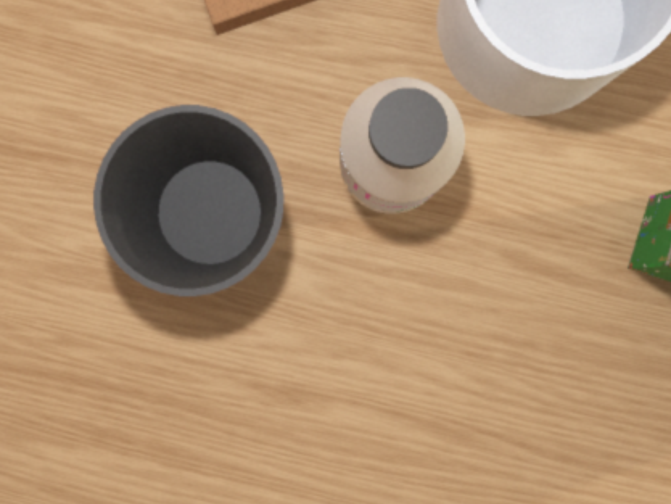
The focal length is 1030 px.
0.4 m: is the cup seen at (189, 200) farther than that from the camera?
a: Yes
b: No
a

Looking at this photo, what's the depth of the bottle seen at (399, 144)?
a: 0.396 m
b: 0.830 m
a

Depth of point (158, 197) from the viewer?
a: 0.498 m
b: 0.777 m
a

